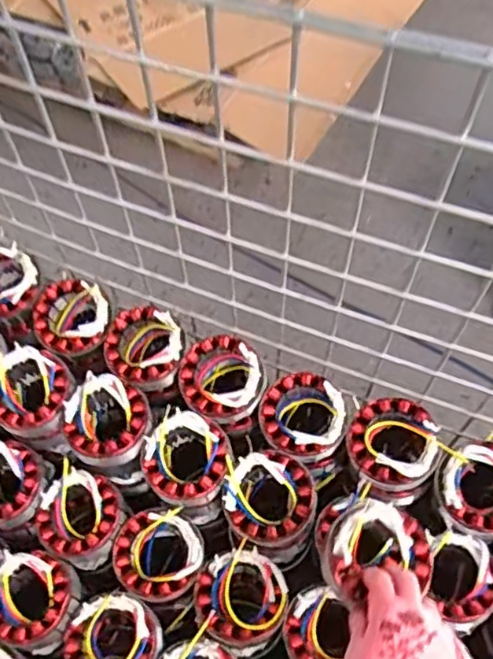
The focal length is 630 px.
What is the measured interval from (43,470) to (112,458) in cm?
8.2

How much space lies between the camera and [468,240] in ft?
4.20

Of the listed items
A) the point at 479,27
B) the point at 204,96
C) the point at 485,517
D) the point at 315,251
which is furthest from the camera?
the point at 479,27

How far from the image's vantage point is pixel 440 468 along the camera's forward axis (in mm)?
598

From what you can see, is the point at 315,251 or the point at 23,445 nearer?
the point at 23,445

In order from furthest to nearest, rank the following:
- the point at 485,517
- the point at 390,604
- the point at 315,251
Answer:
1. the point at 315,251
2. the point at 485,517
3. the point at 390,604

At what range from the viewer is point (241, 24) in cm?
124.4

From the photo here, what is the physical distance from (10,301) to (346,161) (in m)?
0.94

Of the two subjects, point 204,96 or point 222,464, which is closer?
point 222,464

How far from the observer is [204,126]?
1187mm

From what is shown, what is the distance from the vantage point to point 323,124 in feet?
3.81

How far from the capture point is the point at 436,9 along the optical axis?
1682 millimetres

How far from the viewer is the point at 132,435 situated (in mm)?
606

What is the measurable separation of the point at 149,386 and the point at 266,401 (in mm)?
125

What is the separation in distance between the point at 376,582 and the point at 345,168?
1.10 meters

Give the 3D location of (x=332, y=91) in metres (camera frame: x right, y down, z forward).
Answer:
(0.155, -0.425, 1.183)

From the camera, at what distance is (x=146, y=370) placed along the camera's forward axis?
2.129ft

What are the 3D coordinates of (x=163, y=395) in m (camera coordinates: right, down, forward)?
(-0.090, 0.072, 0.679)

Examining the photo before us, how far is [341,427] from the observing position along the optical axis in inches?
23.92

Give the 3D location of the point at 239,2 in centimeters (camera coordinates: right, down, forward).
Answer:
(-1.5, -62.0, 125.9)

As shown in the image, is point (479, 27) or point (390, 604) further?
point (479, 27)

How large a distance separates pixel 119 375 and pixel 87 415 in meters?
0.05

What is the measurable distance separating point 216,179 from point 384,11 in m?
0.45
